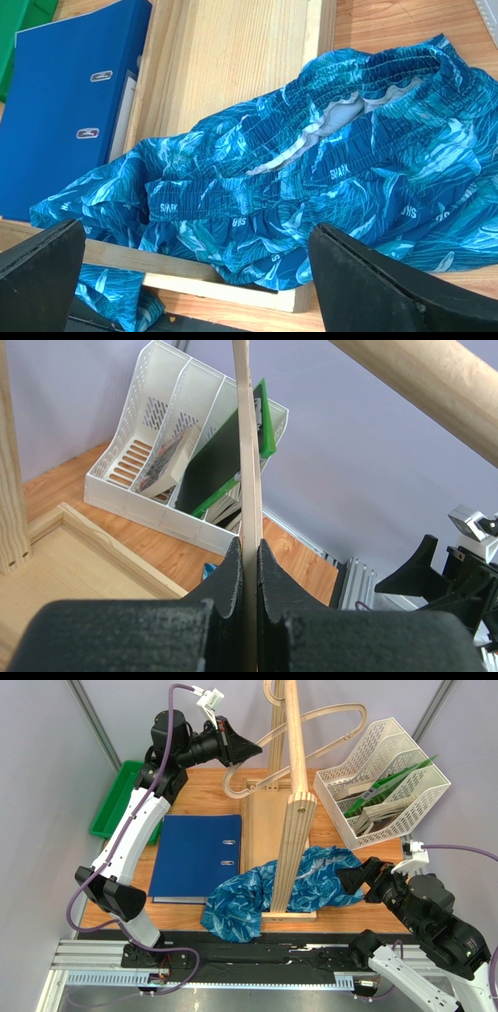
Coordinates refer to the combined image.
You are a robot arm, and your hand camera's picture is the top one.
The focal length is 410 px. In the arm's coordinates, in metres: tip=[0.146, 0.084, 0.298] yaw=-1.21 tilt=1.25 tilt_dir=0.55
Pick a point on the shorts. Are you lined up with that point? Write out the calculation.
Shorts: pixel (327, 184)
Where the gripper would land, going straight down: (347, 284)
Gap right in the image ≈ 0.005 m (as if seen from straight overhead; perspective puts the point's pixel left of the landing spot)
Gap up in the image ≈ 0.079 m
Image right, in the arm's axes = (cos(yaw), sin(yaw)) = (cos(-1.21), sin(-1.21)) = (0.353, -0.936)
Image up, in the arm's axes = (-sin(yaw), cos(yaw)) = (0.936, 0.353)
Move = gap right · image right + gap up · image up = 0.005 · (0.353, -0.936) + 0.079 · (0.936, 0.353) = (0.076, 0.023) m
Goal = tip + move = (0.146, 0.084) + (0.076, 0.023) = (0.222, 0.107) m
Length of the move = √(0.076² + 0.023²) = 0.079 m
Lined up (within 0.02 m)? 0.079 ≥ 0.02, so no
